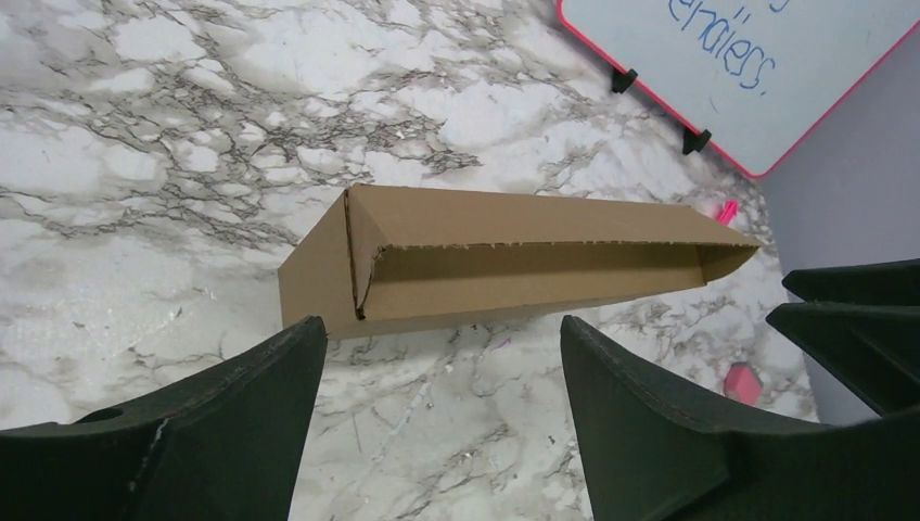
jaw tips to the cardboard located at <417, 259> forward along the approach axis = 67 mm
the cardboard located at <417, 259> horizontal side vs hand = left
